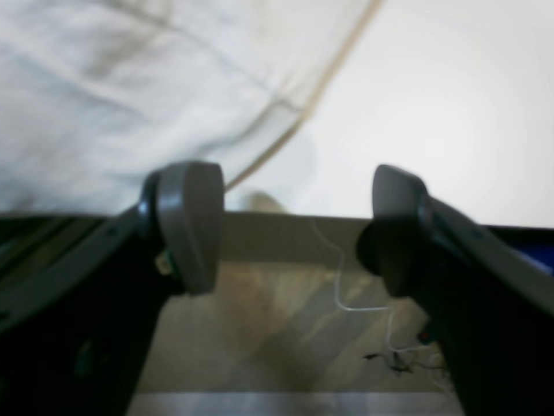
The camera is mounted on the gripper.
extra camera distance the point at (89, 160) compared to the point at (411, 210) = 1.9 in.
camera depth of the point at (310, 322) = 42.8 in.
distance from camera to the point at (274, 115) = 4.9 in.
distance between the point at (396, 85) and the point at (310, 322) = 41.9 in.
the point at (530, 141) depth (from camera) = 5.4 in.
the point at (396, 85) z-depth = 4.9 in.
